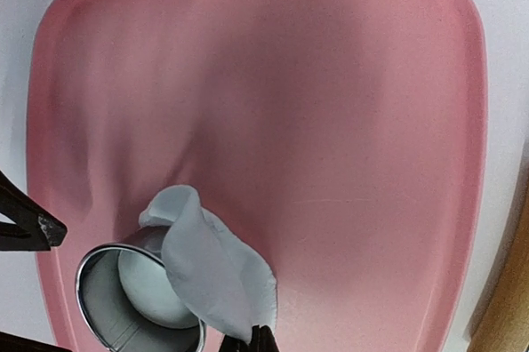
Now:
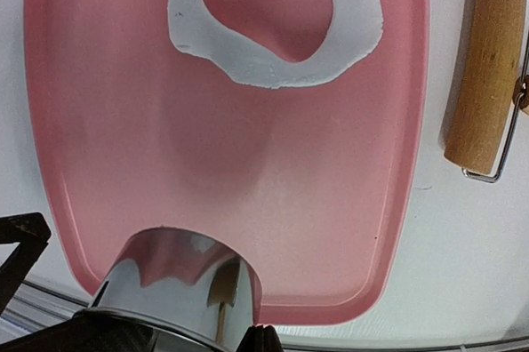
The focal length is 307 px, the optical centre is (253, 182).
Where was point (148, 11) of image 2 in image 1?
[156, 192]
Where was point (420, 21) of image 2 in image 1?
[465, 222]
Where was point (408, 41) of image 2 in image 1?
[448, 244]
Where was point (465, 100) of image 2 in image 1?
[499, 305]
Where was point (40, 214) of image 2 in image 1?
moved
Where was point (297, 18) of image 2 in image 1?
[324, 223]
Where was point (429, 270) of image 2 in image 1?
out of view
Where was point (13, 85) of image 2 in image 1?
hidden
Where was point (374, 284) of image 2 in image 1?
out of view
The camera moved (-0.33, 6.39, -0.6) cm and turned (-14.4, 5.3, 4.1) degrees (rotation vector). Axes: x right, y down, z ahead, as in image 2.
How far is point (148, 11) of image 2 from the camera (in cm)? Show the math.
In image 1: (156, 192)
Lens distortion: too large to triangulate
Depth ~ 13.6 cm
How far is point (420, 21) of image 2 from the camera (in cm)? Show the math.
In image 1: (465, 222)
Lens distortion: too large to triangulate
Depth ~ 12.5 cm
